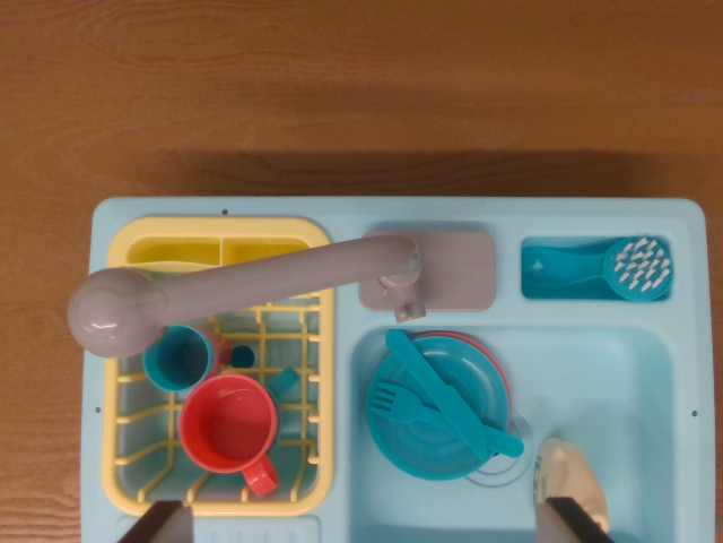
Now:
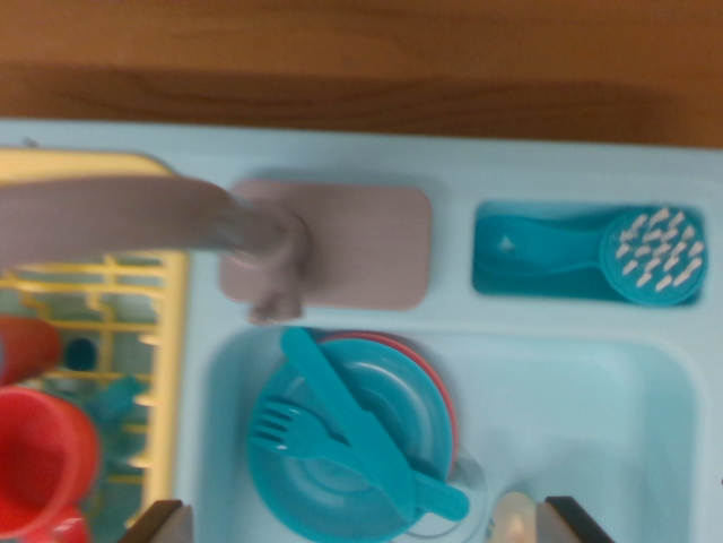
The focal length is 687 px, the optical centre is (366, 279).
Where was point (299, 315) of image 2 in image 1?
[424, 314]
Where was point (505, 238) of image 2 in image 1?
[537, 261]
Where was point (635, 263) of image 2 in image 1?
[627, 274]
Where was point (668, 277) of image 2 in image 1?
[648, 282]
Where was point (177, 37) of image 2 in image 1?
[288, 129]
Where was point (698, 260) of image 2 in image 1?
[667, 270]
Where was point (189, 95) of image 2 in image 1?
[298, 170]
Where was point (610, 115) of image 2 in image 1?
[600, 172]
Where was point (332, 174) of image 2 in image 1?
[428, 225]
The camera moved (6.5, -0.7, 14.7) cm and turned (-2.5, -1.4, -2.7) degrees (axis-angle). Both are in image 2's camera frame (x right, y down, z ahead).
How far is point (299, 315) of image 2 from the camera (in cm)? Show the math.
Same point in image 1: (424, 314)
Lens distortion: small
With the camera's turn undone = (424, 314) rotated by (2.5, 1.4, 2.7) degrees = (440, 287)
Shift in x = 440 - 299 = 141 px
Pixels from centre = 440 - 366 = 74 px
Depth = (focal length · move right - pixels from centre · move ahead) / shift = (687 · 6.5 - 74 · 14.7) / 141 = (4465.5 - 1087.8) / 141 = 3377.7 / 141 = 24.0 cm
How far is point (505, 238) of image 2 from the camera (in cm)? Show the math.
Same point in image 1: (537, 261)
Lens distortion: small
With the camera's turn undone = (537, 261) rotated by (2.5, 1.4, 2.7) degrees = (557, 239)
Shift in x = 557 - 505 = 52 px
Pixels from centre = 557 - 366 = 191 px
Depth = (focal length · move right - pixels from centre · move ahead) / shift = (687 · 6.5 - 191 · 14.7) / 52 = (4465.5 - 2807.7) / 52 = 1657.8 / 52 = 31.9 cm
